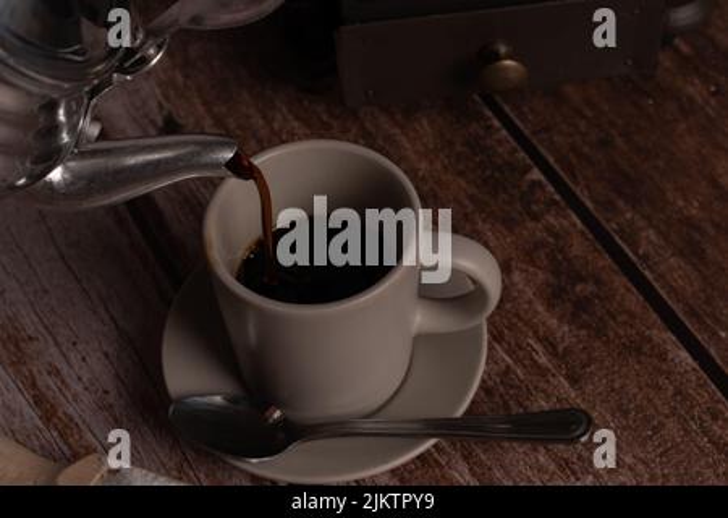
Question: what is distance of the surface at x=143, y=347 to the camera
Answer: 59.3 centimeters

Question: How far are the pitcher spout at x=130, y=170 and the white ceramic cup at x=343, y=329 from each other?
Answer: 8.5 centimeters

Question: Depth to the pitcher spout, please.
Answer: 51.0 centimeters

Question: From the camera, how far is the spoon handle at x=468, y=428?
Answer: 55.2 centimeters

Question: What is the distance between the camera and the white ceramic cup?
Answer: 52.0 centimeters

Question: Quick one: depth of the white saucer?
Answer: 55.3 centimeters

